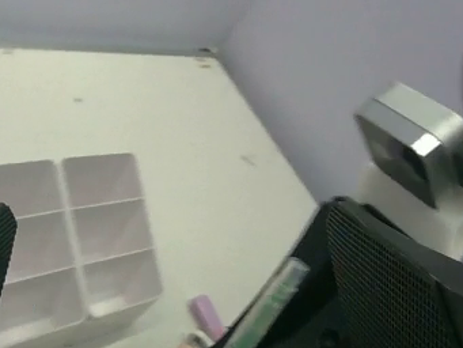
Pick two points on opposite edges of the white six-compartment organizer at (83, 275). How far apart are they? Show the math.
Physical size ≈ 18.0 cm
Edge pixels: (38, 162), (76, 341)
Apparent size = sqrt((76 - 38)^2 + (341 - 162)^2) = 183 px
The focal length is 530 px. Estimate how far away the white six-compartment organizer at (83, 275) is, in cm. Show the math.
Distance = focal length * physical size / apparent size = 530 * 18.0 / 183 = 52.1 cm
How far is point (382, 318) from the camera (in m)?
0.110
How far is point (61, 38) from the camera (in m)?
0.877
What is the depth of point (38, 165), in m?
0.511
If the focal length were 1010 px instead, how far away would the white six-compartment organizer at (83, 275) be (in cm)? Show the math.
Distance = focal length * physical size / apparent size = 1010 * 18.0 / 183 = 99.3 cm
